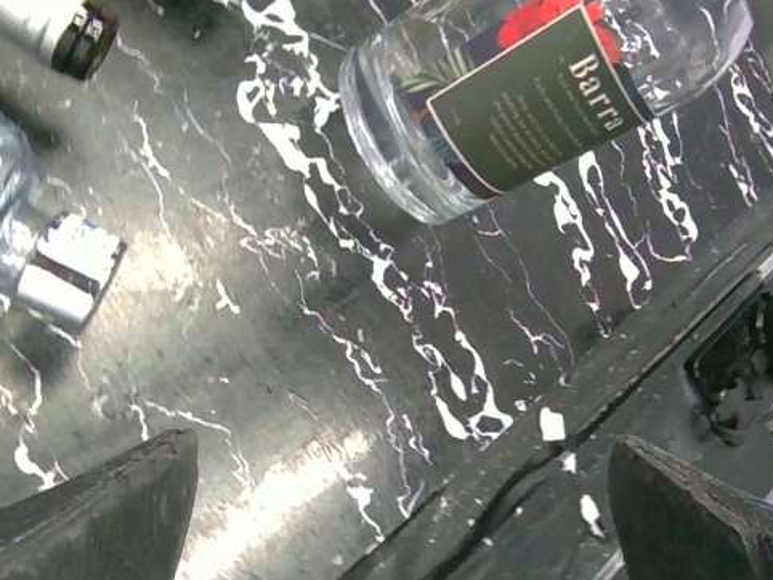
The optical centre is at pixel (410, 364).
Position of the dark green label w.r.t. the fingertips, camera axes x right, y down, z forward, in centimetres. (5.5, -12.1, 12.2)
